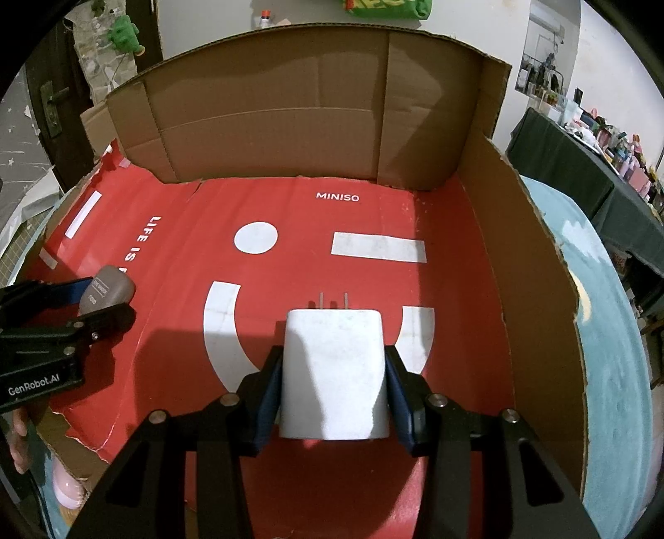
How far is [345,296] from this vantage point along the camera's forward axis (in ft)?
0.492

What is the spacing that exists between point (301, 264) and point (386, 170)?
11.0 centimetres

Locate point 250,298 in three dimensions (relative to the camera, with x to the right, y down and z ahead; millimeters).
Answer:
(-50, 6, 148)

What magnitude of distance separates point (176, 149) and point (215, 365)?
0.707ft

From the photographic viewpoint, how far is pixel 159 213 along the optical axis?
0.200m

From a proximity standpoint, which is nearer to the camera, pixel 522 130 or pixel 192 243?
pixel 192 243

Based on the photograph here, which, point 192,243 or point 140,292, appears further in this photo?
point 192,243

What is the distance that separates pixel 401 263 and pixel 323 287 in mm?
56

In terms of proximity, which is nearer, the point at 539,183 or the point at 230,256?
the point at 230,256

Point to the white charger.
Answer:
[334, 373]

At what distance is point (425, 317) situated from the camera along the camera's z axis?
14.3 centimetres

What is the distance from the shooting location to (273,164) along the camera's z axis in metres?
0.206

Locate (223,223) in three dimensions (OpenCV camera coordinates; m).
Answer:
(-0.087, -0.052, 0.186)

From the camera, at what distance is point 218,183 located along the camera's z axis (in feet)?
0.711

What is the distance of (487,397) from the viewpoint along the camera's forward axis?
98 mm

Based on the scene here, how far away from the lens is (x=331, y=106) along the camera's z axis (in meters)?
0.157

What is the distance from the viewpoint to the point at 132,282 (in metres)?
0.146

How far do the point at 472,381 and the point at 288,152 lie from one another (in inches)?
8.48
